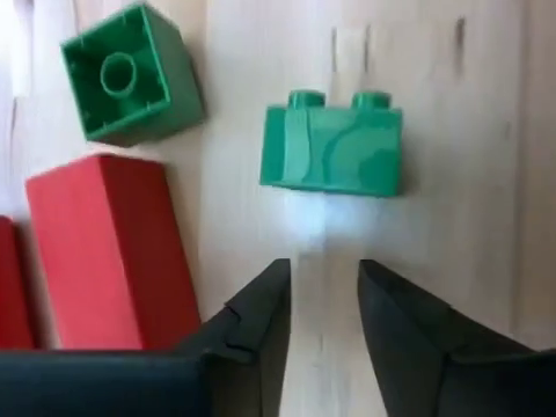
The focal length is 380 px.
Give the along-axis distance from the fingertip plane to the small green plastic brick near (126,58). Measure in centimetres.
2.4

For a student exercise: find the displacement, in the gripper frame, from the fingertips to the red block near (122,295). Measure in centimetres.
5.8 left, then 0.2 down, then 0.7 back

sideways move needed to align with the small green plastic brick near (126,58) (centimetres)?
6.1 left

vertical offset, wrist-cam image, gripper line to the small green plastic brick near (126,58)
Measure in centimetres.
6.1 up

